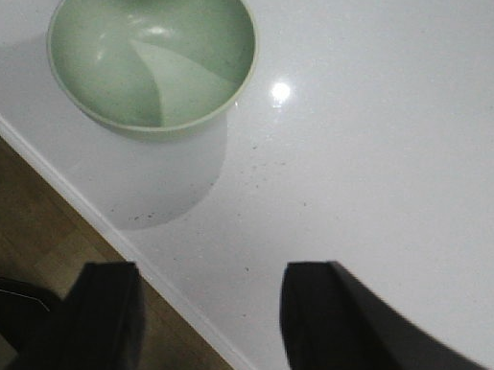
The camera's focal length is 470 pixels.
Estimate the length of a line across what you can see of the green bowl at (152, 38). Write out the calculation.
True size ≈ 13.0 cm
Edges: (47, 45), (254, 45)
Size in the image = 254 - 47 = 207 px
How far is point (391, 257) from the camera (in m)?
0.320
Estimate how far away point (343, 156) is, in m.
0.346
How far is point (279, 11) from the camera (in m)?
0.393
